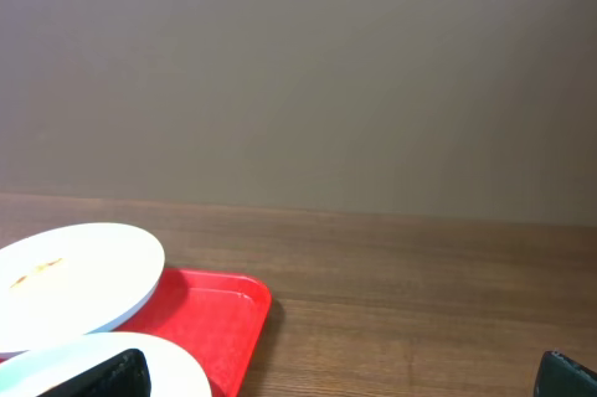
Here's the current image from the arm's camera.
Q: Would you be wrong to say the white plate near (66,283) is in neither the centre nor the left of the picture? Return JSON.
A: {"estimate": "yes"}
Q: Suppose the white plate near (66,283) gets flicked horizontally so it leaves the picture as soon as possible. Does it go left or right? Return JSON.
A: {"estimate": "left"}
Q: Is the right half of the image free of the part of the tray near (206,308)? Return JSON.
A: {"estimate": "yes"}
